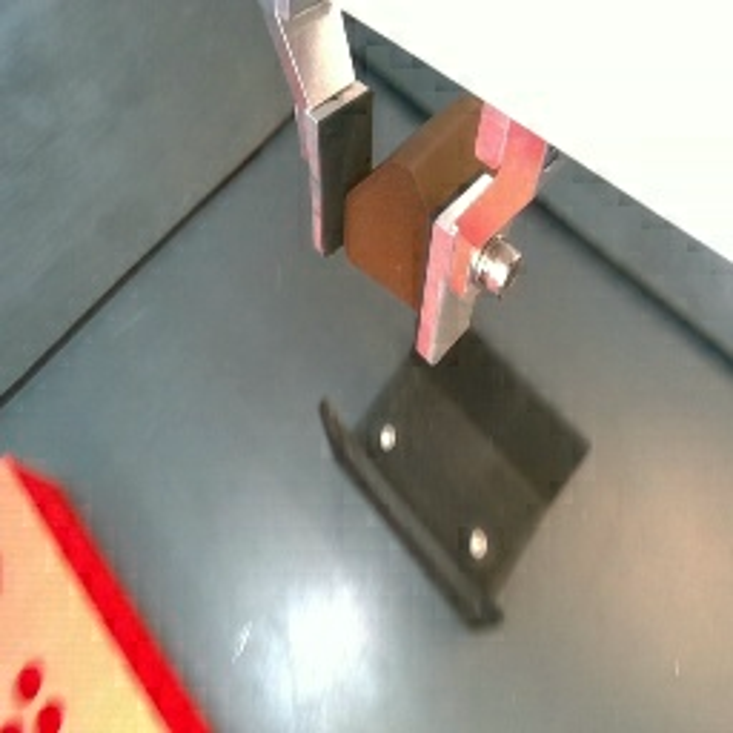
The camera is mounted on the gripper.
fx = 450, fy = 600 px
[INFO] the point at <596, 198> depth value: 33.4 cm
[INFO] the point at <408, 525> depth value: 28.8 cm
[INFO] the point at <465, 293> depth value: 11.6 cm
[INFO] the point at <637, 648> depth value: 25.9 cm
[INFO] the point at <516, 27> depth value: 7.1 cm
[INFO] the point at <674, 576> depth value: 27.0 cm
